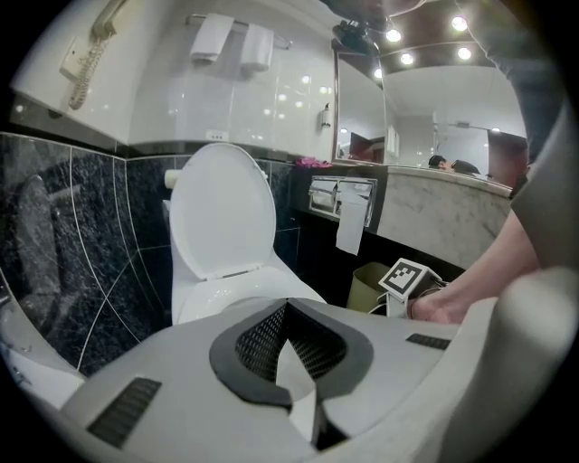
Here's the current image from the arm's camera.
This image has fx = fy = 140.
Operator: Please report the distance between the lens and the loose sheet near (x=350, y=227).
Options: 25.4 centimeters | 48.0 centimeters
Robot: 48.0 centimeters
Operator: Need depth of the paper holder near (x=339, y=193) from the camera.
Options: 90.4 centimeters | 51.1 centimeters | 160.0 centimeters | 283.1 centimeters
Robot: 51.1 centimeters
Operator: Can you tell me which is farther away, the spot at pixel (x=263, y=307) or the spot at pixel (x=256, y=253)?
Options: the spot at pixel (x=256, y=253) | the spot at pixel (x=263, y=307)
Robot: the spot at pixel (x=256, y=253)
Operator: If I'm looking through this camera, how far away is the spot at pixel (x=212, y=195)?
Options: 40.4 centimeters | 86.7 centimeters | 59.1 centimeters
Robot: 40.4 centimeters
